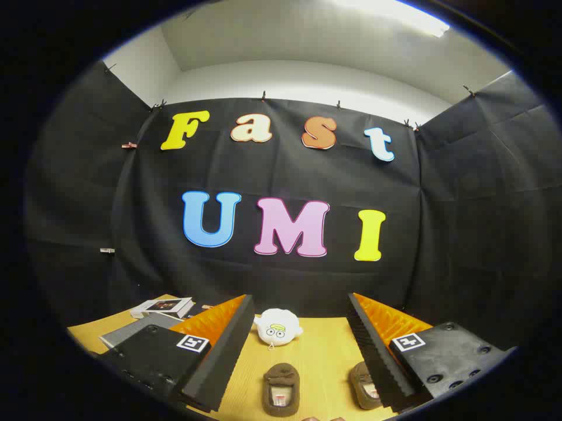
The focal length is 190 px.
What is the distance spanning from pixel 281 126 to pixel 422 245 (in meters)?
1.23

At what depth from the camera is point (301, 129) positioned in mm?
1071

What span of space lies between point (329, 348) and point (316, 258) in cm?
53.8

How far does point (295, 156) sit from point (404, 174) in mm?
735

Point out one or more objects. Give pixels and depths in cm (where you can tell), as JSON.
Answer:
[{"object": "white round plush toy", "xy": [277, 327], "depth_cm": 52.8}, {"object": "flat grey board", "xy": [129, 330]}, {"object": "wooden tabletop", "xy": [322, 356], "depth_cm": 43.3}]

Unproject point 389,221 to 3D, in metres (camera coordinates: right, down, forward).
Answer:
(0.632, 0.069, 1.003)

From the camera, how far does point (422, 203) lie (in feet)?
3.42

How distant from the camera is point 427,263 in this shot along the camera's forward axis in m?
0.88

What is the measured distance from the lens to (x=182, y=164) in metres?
1.00

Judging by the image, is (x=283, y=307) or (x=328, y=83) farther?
(x=328, y=83)

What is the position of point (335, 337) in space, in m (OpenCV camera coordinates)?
(0.191, 0.555, 0.554)

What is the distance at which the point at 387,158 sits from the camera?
3.561 ft

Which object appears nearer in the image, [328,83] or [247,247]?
[247,247]

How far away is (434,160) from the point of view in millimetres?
980

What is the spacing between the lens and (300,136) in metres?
1.06

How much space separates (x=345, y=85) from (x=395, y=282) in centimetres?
182.6

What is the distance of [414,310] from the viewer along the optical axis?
83.4 centimetres

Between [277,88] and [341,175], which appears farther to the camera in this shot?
[277,88]
